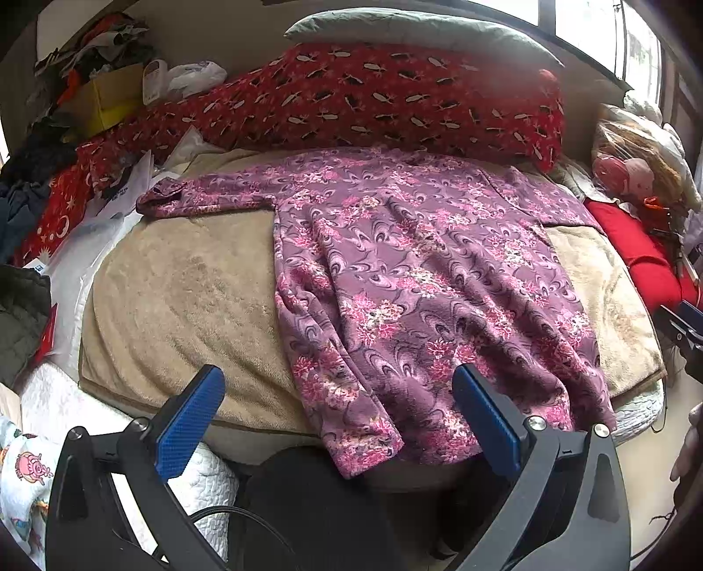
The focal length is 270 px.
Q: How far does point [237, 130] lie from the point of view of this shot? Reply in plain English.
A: Point [237, 130] is at a depth of 580 mm.
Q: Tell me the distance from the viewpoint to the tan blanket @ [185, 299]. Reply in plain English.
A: Relative to the camera, the tan blanket @ [185, 299] sits at a depth of 276 mm.
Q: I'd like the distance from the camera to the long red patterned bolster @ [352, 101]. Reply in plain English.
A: The depth at the long red patterned bolster @ [352, 101] is 527 mm.
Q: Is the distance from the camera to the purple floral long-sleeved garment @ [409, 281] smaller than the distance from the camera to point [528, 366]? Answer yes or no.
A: no
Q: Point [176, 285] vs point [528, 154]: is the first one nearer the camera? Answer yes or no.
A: yes
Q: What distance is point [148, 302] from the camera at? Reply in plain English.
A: As far as I can tell, point [148, 302] is 274 mm from the camera.
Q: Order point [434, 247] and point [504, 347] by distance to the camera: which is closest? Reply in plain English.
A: In this photo, of point [434, 247] and point [504, 347], the one closer to the camera is point [504, 347].
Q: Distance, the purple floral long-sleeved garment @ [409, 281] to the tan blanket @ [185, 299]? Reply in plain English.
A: The purple floral long-sleeved garment @ [409, 281] and the tan blanket @ [185, 299] sit about 255 mm from each other.
